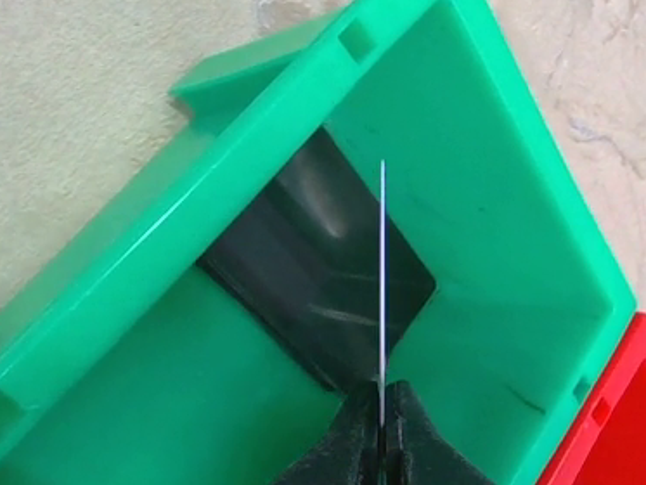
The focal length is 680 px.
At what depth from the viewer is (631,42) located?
31.8cm

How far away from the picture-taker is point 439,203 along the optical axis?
0.672 ft

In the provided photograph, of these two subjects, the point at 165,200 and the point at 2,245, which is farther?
the point at 2,245

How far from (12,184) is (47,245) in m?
0.02

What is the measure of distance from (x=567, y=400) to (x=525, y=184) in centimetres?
5.9

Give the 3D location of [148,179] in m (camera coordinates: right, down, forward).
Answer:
(-0.043, -0.015, 0.178)

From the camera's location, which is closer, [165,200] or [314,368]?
[165,200]

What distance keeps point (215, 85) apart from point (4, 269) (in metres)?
0.07

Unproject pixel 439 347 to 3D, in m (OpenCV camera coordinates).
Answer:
(0.039, 0.035, 0.225)

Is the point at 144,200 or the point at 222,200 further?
the point at 144,200

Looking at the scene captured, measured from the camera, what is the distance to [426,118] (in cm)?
17.9

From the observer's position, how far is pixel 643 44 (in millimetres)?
323

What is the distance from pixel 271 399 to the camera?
8.39 inches

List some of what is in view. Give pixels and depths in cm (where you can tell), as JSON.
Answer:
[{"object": "green bin", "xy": [255, 172], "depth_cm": 12.2}, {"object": "dark flat rectangle", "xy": [317, 269], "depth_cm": 21.7}, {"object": "red bin", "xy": [638, 433], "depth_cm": 22.5}, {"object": "credit card", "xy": [383, 276]}]

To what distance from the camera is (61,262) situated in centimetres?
17.1

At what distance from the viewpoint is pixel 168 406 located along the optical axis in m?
0.20

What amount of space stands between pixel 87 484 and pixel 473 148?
13.6 cm

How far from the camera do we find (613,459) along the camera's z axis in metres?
0.25
